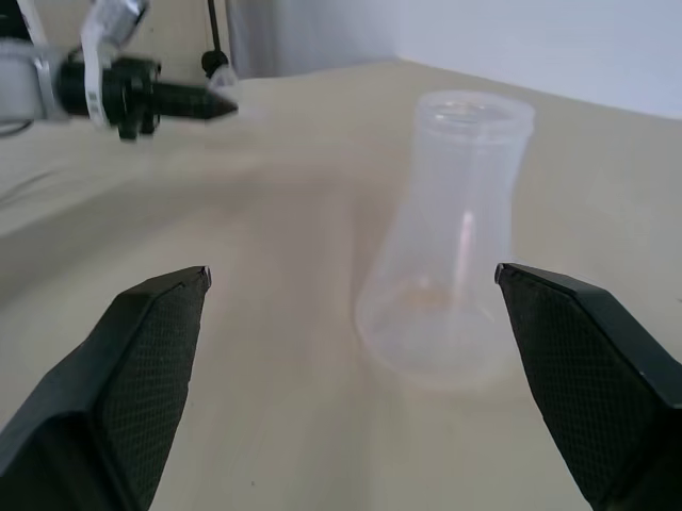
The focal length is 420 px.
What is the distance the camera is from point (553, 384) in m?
0.077

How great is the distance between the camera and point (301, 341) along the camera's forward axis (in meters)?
0.220

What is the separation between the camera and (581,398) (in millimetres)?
69

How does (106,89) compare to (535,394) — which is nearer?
(535,394)

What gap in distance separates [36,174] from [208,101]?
218mm

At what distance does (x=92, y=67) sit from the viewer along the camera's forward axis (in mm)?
296

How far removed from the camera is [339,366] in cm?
20.6

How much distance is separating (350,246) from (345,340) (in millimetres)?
76

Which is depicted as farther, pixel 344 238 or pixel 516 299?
pixel 344 238

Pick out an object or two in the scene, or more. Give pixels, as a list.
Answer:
- bottle (454,245)

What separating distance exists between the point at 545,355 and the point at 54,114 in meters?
0.368

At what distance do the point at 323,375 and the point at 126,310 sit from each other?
145 millimetres

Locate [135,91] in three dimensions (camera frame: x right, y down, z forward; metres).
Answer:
(-0.148, -0.122, 0.308)

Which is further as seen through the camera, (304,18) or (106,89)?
(304,18)

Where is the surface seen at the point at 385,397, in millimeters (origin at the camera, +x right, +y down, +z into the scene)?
(22, 65, 191)

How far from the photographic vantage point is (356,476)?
16.1 cm

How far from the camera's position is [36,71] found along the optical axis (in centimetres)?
30.0

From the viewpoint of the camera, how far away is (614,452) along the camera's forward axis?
0.062 meters
